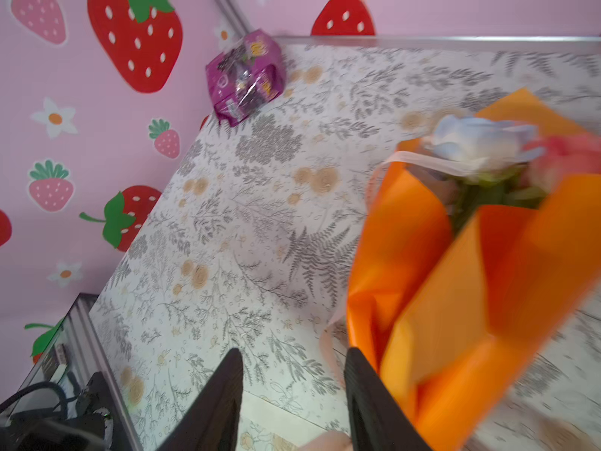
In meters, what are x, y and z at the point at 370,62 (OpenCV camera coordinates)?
(0.117, -0.256, 0.422)

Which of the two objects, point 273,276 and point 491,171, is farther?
point 273,276

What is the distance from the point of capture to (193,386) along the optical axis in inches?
14.77

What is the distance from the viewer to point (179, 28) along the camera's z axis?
1.771 ft

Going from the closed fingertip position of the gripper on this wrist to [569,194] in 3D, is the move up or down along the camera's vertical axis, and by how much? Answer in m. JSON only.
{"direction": "up", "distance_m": 0.064}

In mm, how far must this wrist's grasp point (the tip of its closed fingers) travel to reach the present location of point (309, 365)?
243

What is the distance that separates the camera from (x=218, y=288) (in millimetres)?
414

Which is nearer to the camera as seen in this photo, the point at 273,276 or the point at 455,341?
the point at 455,341

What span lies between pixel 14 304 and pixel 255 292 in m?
0.55

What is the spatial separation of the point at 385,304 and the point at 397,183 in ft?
0.33

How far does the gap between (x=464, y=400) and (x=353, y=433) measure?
132 millimetres

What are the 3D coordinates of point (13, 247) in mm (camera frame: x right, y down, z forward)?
(-555, 40, 476)

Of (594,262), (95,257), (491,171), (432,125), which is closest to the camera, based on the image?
(594,262)

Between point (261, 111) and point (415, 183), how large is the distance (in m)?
0.40

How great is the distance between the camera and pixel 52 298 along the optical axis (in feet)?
1.83

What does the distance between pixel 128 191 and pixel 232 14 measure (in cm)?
46.7

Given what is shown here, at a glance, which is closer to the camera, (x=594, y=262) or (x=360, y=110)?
(x=594, y=262)

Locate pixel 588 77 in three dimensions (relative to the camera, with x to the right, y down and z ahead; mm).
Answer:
(310, -150, 277)

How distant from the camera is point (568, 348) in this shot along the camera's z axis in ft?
0.73

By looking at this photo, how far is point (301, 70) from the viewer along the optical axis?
496 mm

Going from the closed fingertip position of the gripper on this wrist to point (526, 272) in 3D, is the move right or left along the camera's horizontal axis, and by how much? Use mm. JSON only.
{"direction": "right", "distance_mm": 134}

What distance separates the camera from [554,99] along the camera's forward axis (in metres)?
0.28

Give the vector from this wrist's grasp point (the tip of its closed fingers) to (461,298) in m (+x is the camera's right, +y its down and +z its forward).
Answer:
(0.102, -0.007, 0.063)

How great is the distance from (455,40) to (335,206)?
286 mm

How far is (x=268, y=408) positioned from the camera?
0.32 meters

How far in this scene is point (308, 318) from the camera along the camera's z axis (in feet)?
1.08

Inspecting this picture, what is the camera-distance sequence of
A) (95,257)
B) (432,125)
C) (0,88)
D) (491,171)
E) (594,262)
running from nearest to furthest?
(594,262) → (491,171) → (432,125) → (0,88) → (95,257)
